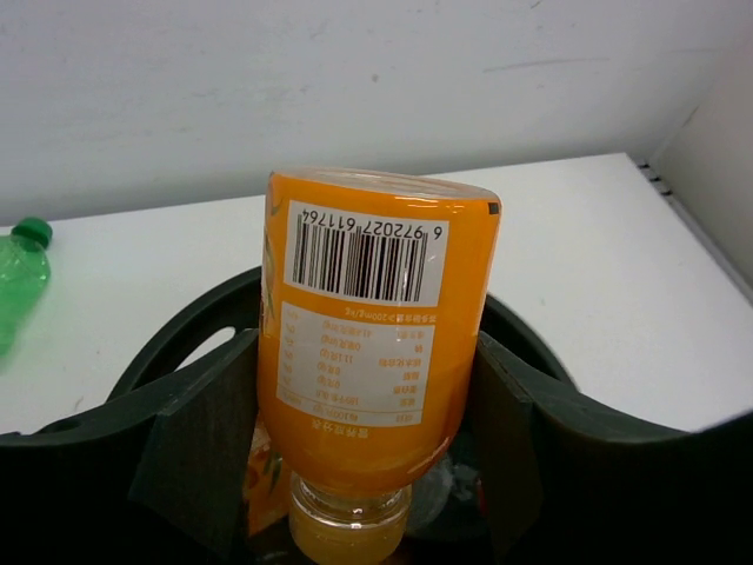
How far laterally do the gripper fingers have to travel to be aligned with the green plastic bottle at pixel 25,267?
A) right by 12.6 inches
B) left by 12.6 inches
B
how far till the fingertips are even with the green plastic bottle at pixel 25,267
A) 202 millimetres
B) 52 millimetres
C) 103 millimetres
A
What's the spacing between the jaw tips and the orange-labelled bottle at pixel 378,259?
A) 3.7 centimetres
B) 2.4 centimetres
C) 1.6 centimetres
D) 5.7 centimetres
D
